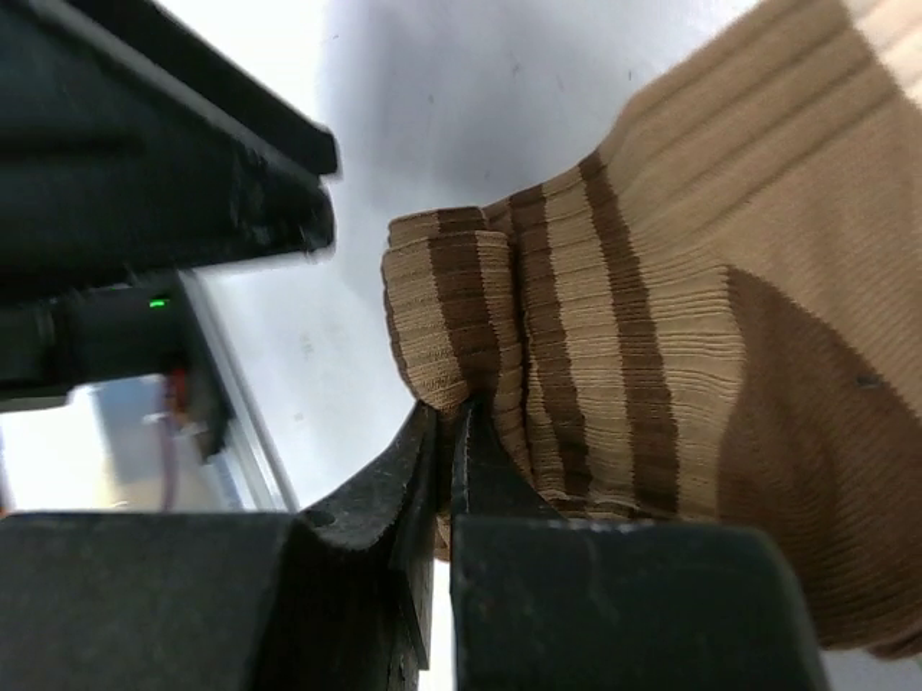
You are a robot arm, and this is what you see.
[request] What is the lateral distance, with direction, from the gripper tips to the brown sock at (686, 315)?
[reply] I'd say 4.6 cm right.
